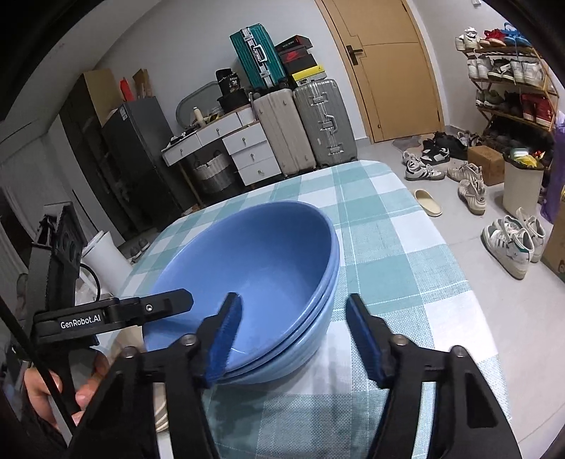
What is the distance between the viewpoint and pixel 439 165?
131.8cm

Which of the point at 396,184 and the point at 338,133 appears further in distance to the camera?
the point at 338,133

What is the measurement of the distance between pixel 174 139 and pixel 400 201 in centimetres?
239.8

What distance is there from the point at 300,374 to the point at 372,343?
0.144m

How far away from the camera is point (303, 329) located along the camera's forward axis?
11.9cm

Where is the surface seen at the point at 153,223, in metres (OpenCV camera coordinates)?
(-1.883, -0.275, 2.478)

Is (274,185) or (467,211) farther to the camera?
(467,211)

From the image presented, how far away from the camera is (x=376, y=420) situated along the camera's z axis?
12.5 centimetres

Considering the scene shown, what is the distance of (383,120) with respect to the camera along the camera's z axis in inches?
84.86

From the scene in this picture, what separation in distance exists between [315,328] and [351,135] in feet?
6.517

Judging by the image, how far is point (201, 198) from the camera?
236.2 cm

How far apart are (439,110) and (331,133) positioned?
5.647 feet

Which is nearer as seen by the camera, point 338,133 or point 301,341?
point 301,341

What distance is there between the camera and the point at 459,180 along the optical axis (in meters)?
1.110

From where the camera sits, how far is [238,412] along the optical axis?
0.549ft

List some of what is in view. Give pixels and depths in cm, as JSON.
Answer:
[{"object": "bowls", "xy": [254, 261], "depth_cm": 25.6}]

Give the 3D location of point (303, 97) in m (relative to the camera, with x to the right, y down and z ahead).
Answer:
(0.091, -1.268, 1.566)

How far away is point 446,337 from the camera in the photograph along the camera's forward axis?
0.156 metres
